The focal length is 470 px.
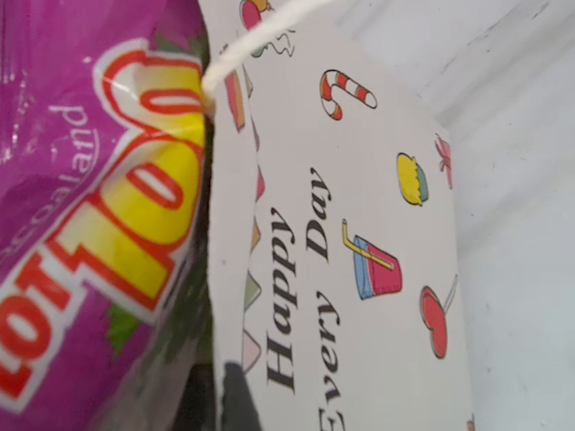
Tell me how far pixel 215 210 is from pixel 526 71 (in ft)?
1.107

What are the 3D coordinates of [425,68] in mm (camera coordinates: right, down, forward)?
(107, -111, 378)

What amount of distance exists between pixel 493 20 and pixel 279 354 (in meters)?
0.343

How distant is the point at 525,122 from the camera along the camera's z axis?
13.94 inches

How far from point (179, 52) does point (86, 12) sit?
21mm

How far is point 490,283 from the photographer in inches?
13.46

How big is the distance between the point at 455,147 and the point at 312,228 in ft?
0.813

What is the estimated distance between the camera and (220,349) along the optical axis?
9.0 cm

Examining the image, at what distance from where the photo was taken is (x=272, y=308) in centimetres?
12.3

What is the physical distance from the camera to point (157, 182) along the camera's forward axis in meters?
0.088

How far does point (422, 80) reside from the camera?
1.238 feet

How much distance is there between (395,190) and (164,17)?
0.145 metres

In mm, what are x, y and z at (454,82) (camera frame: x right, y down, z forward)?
(126, -97, 371)

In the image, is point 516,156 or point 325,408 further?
point 516,156

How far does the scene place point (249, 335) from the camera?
11.4 cm

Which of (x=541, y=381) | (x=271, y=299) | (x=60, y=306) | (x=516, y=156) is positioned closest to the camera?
(x=60, y=306)

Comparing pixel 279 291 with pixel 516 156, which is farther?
pixel 516 156

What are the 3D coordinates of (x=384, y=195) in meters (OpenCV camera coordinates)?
(0.039, -0.009, 0.205)

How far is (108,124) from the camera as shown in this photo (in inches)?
3.50

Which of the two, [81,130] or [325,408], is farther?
[325,408]

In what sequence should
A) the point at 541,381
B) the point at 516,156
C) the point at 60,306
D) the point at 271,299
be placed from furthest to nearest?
the point at 516,156, the point at 541,381, the point at 271,299, the point at 60,306

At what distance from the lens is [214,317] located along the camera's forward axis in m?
0.091

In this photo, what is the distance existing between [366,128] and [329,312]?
8.2 centimetres
